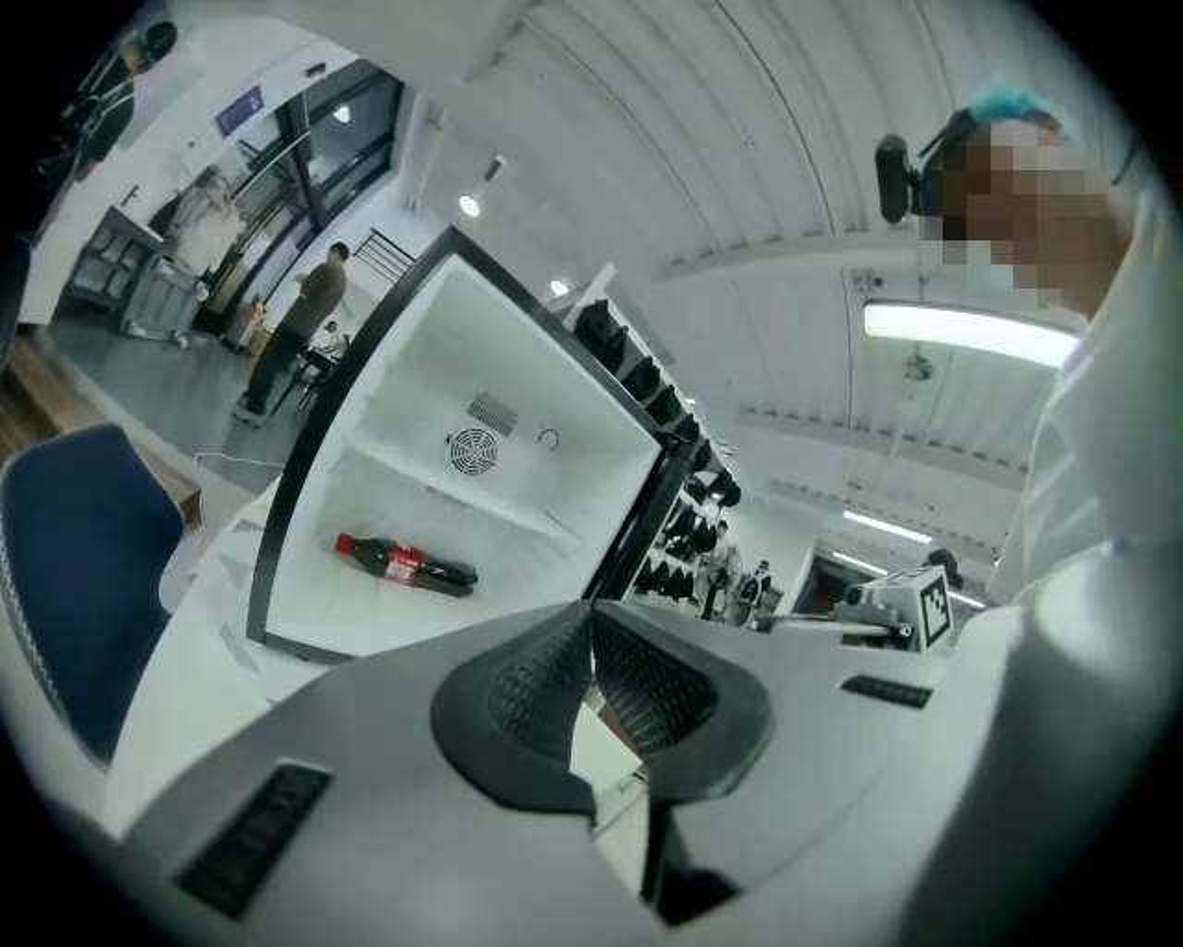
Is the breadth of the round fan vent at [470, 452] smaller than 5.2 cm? no
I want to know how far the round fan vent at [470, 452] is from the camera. Close to 44.2 cm.
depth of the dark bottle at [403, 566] It's roughly 36.9 cm from the lens.
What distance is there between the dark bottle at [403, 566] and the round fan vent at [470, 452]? My estimate is 21.1 cm.
